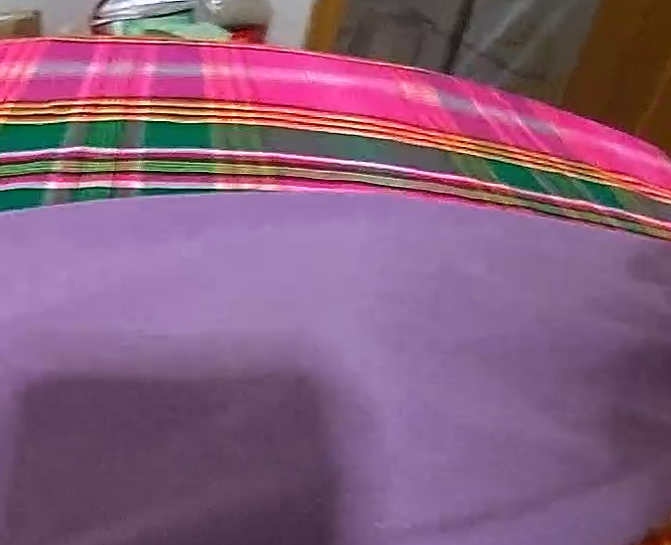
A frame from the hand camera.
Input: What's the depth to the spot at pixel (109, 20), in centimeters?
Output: The camera is 88.4 centimeters from the spot at pixel (109, 20).
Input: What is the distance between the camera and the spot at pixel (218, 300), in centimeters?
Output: Its depth is about 18.1 centimeters.
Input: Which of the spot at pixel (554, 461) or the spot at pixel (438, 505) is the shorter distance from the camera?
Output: Pretty sure it's the spot at pixel (438, 505).
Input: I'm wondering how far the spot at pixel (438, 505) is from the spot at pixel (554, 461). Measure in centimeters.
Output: 4.7 centimeters
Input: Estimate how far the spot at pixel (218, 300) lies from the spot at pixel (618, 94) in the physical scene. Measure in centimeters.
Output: The distance is about 157.1 centimeters.
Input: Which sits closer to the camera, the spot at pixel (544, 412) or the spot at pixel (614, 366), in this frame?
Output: Pretty sure it's the spot at pixel (544, 412).
